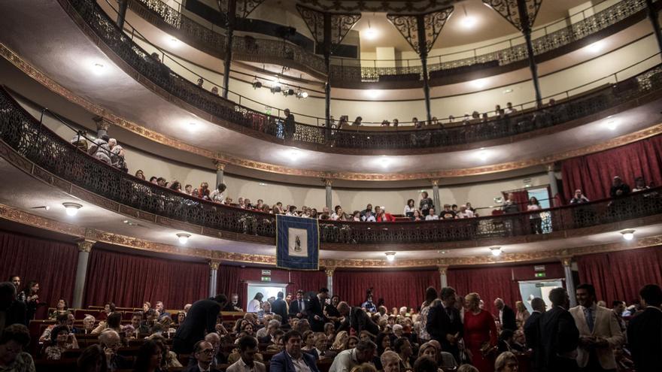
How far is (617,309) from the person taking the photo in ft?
29.0

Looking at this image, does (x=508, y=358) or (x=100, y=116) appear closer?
(x=508, y=358)

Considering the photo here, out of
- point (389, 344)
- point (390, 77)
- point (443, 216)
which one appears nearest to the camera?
point (389, 344)

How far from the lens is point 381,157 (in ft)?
58.8

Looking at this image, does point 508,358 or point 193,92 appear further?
point 193,92

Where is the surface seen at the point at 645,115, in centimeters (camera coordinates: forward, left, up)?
(1447, -992, 223)

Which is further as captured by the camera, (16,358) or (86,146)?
(86,146)

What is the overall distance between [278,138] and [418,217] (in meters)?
5.99

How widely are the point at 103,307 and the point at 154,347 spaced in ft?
33.9

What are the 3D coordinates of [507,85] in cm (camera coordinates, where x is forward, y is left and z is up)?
(2088, -802, 458)

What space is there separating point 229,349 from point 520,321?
7048mm

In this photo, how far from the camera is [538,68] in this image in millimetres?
19625

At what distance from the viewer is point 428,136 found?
60.0ft

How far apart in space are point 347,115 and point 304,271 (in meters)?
7.85

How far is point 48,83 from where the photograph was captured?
1149 centimetres

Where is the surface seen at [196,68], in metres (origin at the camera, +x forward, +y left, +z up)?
(18.58, 5.43, 4.75)

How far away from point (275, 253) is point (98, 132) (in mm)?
6402

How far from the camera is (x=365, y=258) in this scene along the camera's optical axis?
57.8 feet

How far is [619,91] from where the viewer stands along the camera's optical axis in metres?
14.9

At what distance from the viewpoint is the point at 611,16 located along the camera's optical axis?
17.9m

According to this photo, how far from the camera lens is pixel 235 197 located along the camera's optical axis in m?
18.2

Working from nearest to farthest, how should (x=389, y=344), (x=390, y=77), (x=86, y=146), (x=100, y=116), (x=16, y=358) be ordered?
(x=16, y=358), (x=389, y=344), (x=86, y=146), (x=100, y=116), (x=390, y=77)

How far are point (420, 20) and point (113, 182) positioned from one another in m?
15.5
